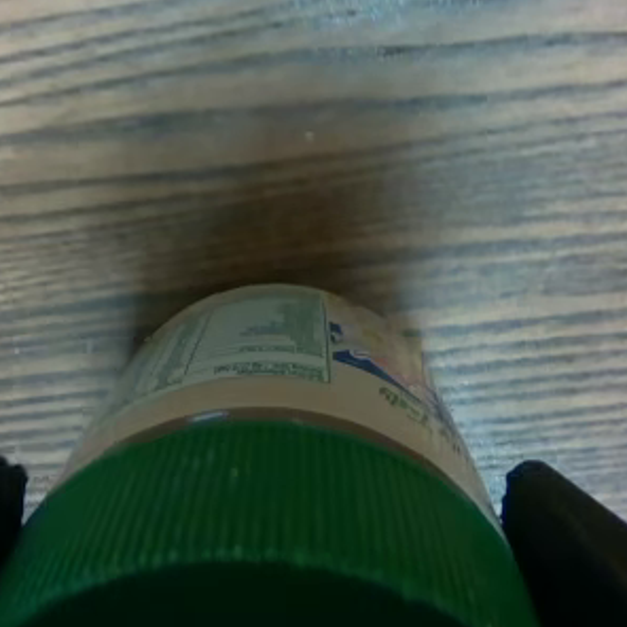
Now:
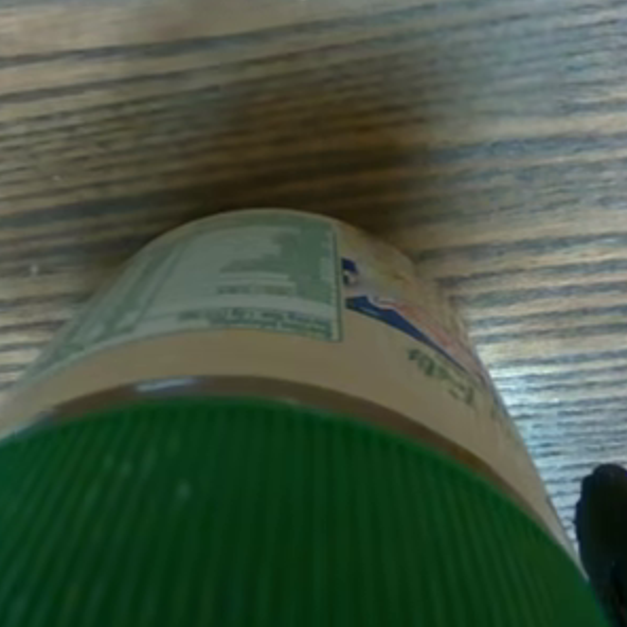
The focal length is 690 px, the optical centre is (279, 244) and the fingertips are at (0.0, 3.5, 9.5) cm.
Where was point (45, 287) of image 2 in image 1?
[96, 361]
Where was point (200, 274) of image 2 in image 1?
[224, 338]
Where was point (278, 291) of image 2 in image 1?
[284, 348]
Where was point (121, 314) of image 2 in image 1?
[169, 370]
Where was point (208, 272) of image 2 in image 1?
[231, 336]
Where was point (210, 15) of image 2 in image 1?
[237, 150]
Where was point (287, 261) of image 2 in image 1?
[288, 326]
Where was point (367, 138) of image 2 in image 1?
[358, 242]
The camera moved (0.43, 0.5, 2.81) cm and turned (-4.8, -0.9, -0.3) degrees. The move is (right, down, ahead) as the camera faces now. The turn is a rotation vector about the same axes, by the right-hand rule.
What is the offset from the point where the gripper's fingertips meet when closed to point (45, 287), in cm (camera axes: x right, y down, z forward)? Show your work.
Match in image 1: (96, 361)
Lens distortion: small
With the camera's turn undone = (96, 361) rotated by (4.8, 0.9, 0.3) degrees = (109, 301)
Parallax in x = 109 − 45 = 64 px
Pixels from centre = 109 − 279 = -170 px
Depth = (focal length × move right − pixels from centre × move ahead) / parallax = (690 × 0.43 − (-170) × 2.81) / 64 = (296.7 − (-477.7)) / 64 = 774.4 / 64 = 12.1 cm
Right of the camera = (x − centre x) × depth / focal length = (45 − 279) × 12.1 / 690 = -4.1 cm
Down from the camera = (y − centre y) × depth / focal length = (287 − 244) × 12.1 / 690 = 0.8 cm
Offset = (right, down, depth) − fingertips = (-4.1, 0.8, 12.1) − (0.0, 3.5, 9.5) = (-4.1, -2.7, 2.6) cm
If I closed now, would that point be between the fingertips? no
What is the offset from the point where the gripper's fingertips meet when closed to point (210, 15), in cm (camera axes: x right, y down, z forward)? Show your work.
Match in image 1: (237, 150)
Lens distortion: small
With the camera's turn undone = (237, 150) rotated by (4.8, 0.9, 0.3) degrees = (248, 90)
Parallax in y = 90 − 15 = 75 px
Pixels from centre = 90 − 244 = -154 px
Depth = (focal length × move down − pixels from centre × move ahead) / parallax = (690 × 0.5 − (-154) × 2.81) / 75 = (345 − (-432.74)) / 75 = 777.74 / 75 = 10.4 cm
Right of the camera = (x − centre x) × depth / focal length = (210 − 279) × 10.4 / 690 = -1.0 cm
Down from the camera = (y − centre y) × depth / focal length = (15 − 244) × 10.4 / 690 = -3.5 cm
Offset = (right, down, depth) − fingertips = (-1.0, -3.5, 10.4) − (0.0, 3.5, 9.5) = (-1.0, -7.0, 0.9) cm
If I closed now, would that point be between the fingertips? no
